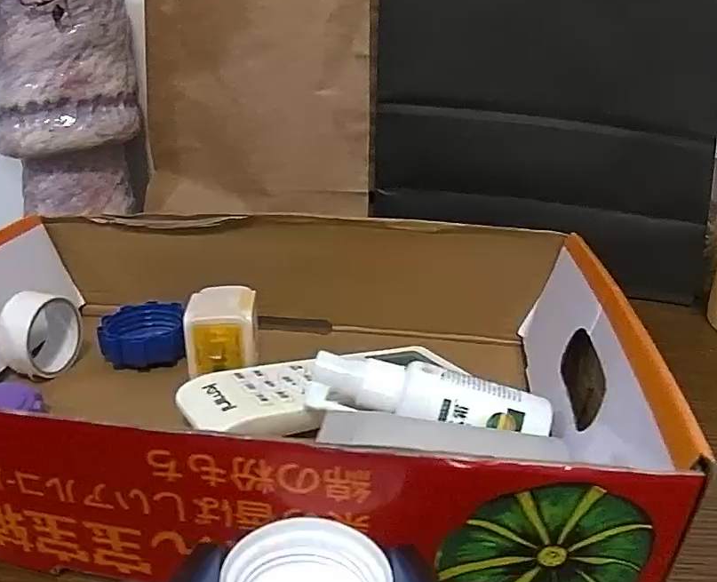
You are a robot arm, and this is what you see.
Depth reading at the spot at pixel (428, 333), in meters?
0.381 meters.
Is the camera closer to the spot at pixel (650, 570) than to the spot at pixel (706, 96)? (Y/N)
Y.
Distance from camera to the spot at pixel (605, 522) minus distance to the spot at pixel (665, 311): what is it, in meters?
-0.298 meters.
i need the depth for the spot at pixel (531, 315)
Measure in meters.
0.365 meters.
